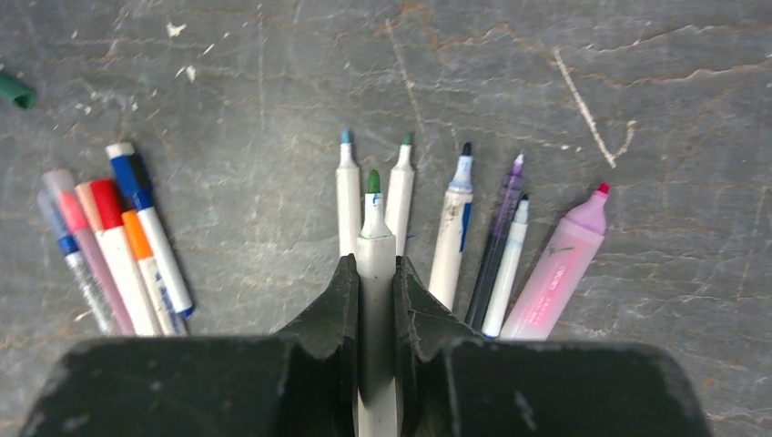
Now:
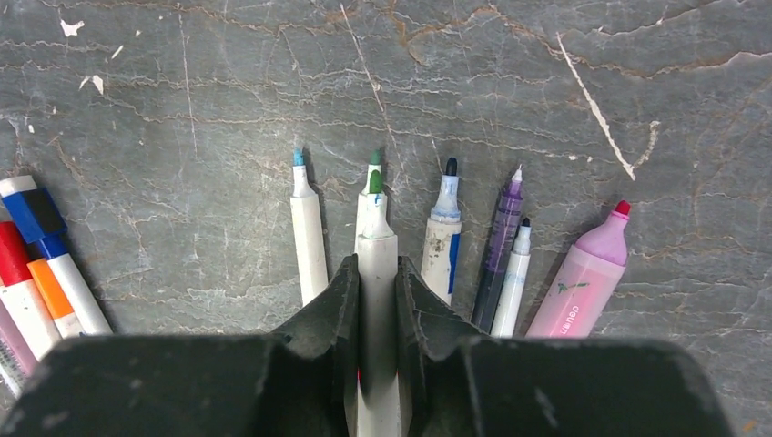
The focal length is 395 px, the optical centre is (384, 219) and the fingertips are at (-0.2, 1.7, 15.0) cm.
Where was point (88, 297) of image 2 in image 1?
[165, 245]
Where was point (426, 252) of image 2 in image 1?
[443, 217]
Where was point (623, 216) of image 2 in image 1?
[603, 194]
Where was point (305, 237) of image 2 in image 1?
[346, 202]
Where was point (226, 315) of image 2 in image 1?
[274, 266]
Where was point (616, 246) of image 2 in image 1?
[597, 219]
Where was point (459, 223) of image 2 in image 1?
[471, 194]
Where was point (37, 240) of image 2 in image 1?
[131, 195]
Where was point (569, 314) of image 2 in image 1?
[557, 273]
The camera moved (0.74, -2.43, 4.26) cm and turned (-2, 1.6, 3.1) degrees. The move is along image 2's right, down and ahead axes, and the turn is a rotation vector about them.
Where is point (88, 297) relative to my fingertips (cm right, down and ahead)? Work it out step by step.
Match in image 1: (165, 245)
Lens distortion: small
Without the rotation = (165, 245) rotated by (2, -1.6, -3.1) degrees = (152, 244)
Shift in x = 152 - 88 = 64 px
Pixels from centre = 152 - 384 = -232 px
Depth = (focal length * move right - pixels from centre * move ahead) / shift = (395 * 0.74 - (-232) * 4.26) / 64 = (292.3 - (-988.32)) / 64 = 1280.62 / 64 = 20.0 cm
Right of the camera = (x - centre x) * depth / focal length = (88 - 384) * 20.0 / 395 = -15.0 cm
Down from the camera = (y - centre y) * depth / focal length = (297 - 219) * 20.0 / 395 = 3.9 cm
Offset = (right, down, depth) - fingertips = (-15.0, 3.9, 20.0) - (-0.2, 1.7, 15.0) = (-14.8, 2.2, 5.0) cm
Would the fingertips close on that exact spot? no
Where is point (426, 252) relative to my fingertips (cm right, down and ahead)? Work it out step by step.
Match in image 1: (443, 217)
Lens distortion: small
Without the rotation = (443, 217) rotated by (2, -1.6, -3.1) degrees = (431, 200)
Shift in y = 200 - 252 = -52 px
Pixels from centre = 200 - 219 = -19 px
Depth = (focal length * move down - pixels from centre * move ahead) / shift = (395 * (-2.43) - (-19) * 4.26) / (-52) = (-959.85 - (-80.94)) / (-52) = -878.91 / (-52) = 16.9 cm
Right of the camera = (x - centre x) * depth / focal length = (426 - 384) * 16.9 / 395 = 1.8 cm
Down from the camera = (y - centre y) * depth / focal length = (252 - 219) * 16.9 / 395 = 1.4 cm
Offset = (right, down, depth) - fingertips = (1.8, 1.4, 16.9) - (-0.2, 1.7, 15.0) = (2.0, -0.3, 1.9) cm
Would the fingertips close on that exact spot? maybe
